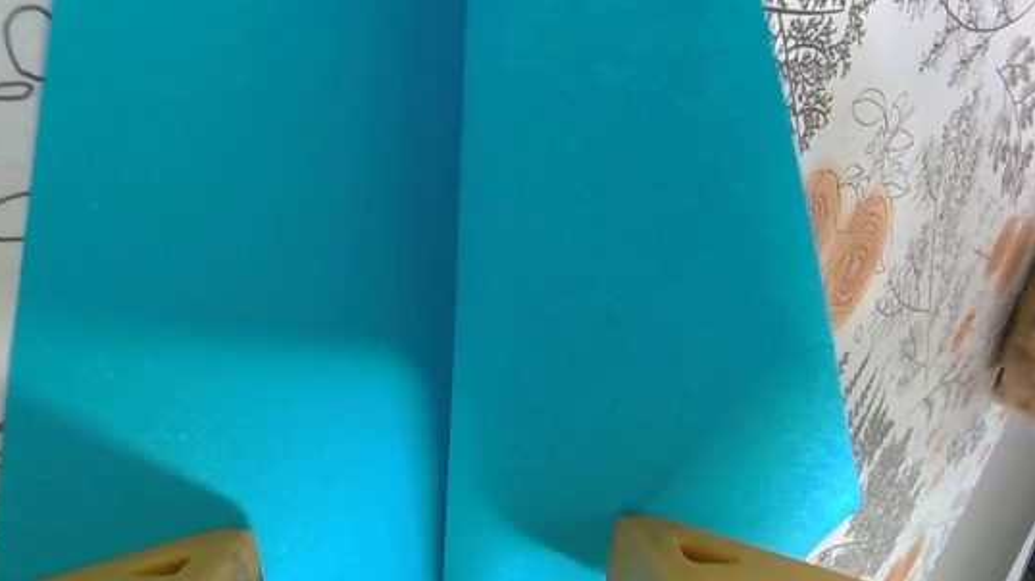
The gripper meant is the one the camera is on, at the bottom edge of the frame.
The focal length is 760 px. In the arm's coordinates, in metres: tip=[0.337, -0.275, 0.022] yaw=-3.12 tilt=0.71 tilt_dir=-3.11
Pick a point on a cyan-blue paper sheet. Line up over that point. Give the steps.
Cyan-blue paper sheet: at (260, 341)
Going straight down, the gripper lands at: (375, 512)
Error right in the image ≈ -0.013 m
Error up in the image ≈ 0.030 m
Image right, in the arm's axes = (cos(yaw), sin(yaw)) = (cos(-3.12), sin(-3.12)) = (-1.000, -0.022)
Image up, in the arm's axes = (-sin(yaw), cos(yaw)) = (0.022, -1.000)
Move = error right * image right + error up * image up = -0.013 * (-1.000, -0.022) + 0.030 * (0.022, -1.000) = (0.014, -0.030) m
Goal = tip + move = (0.337, -0.275) + (0.014, -0.030) = (0.351, -0.305) m
Length of the move = sqrt(0.014^2 + (-0.030)^2) = 0.033 m
Lined up before the move (within 0.02 m)? 0.033 >= 0.02, so no
